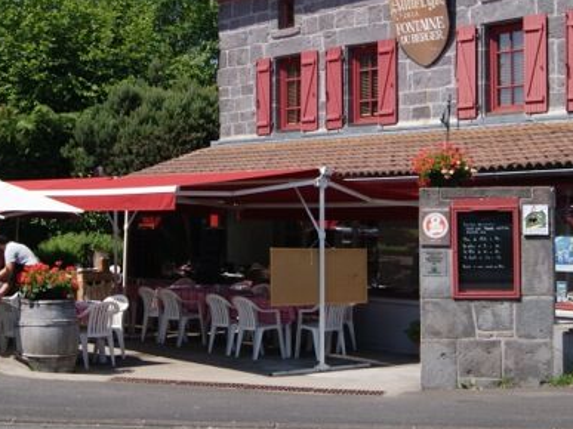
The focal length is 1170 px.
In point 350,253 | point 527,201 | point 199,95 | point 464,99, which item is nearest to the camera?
point 527,201

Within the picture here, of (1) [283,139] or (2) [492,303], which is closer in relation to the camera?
(2) [492,303]

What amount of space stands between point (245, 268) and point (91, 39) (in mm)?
16429

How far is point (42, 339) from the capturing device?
1350cm

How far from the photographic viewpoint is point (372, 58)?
2069cm

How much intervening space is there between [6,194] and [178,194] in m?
2.15

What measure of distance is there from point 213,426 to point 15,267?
6420mm

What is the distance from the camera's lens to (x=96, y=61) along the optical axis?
34647 mm

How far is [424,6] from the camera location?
19.2 m

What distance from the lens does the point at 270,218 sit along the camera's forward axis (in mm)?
20894

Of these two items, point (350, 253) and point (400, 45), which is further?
point (400, 45)

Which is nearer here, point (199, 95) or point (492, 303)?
point (492, 303)

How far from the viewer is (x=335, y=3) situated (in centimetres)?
2092

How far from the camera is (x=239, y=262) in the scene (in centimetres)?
2180

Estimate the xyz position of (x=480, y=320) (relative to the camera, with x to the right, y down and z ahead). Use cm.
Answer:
(207, 113, 1261)

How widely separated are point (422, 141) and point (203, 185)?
18.2ft

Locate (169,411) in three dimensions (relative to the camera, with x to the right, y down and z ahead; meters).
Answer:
(-1.07, 1.80, 10.79)

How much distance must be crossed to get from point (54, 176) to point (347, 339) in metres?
16.0

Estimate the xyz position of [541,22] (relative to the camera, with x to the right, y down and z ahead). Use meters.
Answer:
(3.87, -2.91, 17.66)

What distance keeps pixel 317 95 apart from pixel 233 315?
21.8ft

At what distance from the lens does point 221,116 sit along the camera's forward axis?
2357cm

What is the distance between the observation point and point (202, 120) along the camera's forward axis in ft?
99.5

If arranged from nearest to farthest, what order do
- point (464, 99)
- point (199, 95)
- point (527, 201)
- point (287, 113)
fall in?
1. point (527, 201)
2. point (464, 99)
3. point (287, 113)
4. point (199, 95)
